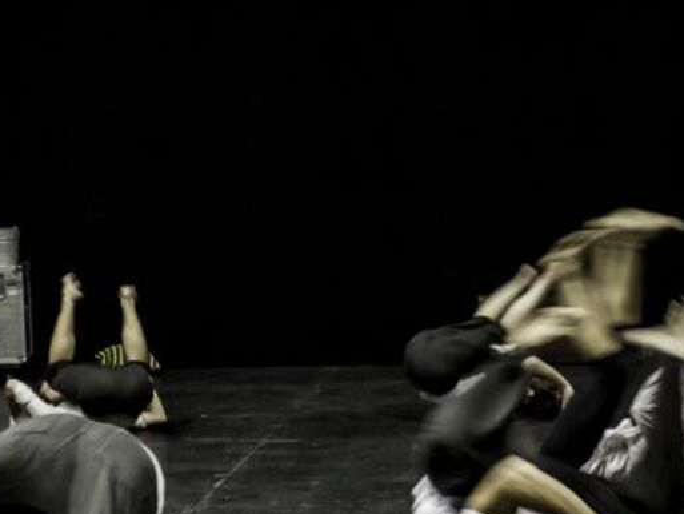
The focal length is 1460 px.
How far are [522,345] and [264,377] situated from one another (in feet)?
15.6

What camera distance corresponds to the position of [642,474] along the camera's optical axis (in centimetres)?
423

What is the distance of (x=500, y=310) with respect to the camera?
6604 millimetres

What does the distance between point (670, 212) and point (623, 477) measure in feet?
17.2

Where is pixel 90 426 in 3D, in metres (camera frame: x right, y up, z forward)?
(-0.56, -0.37, 3.19)

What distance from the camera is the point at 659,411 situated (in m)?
4.23

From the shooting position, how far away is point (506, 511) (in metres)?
3.98

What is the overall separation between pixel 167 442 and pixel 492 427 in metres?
3.06

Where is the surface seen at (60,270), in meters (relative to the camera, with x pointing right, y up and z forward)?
(-1.89, -0.08, 9.74)

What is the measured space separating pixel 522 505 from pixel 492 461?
0.59 ft

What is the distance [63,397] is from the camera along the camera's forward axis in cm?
523

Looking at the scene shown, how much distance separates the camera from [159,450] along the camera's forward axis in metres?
6.71

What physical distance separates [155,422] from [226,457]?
0.83 meters

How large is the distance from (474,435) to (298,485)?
6.12 ft

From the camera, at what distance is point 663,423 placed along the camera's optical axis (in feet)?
13.9

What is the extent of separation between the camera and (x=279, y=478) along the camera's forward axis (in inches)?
237

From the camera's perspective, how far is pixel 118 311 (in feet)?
31.8

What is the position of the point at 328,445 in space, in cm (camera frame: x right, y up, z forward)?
(-6, -87, 677)
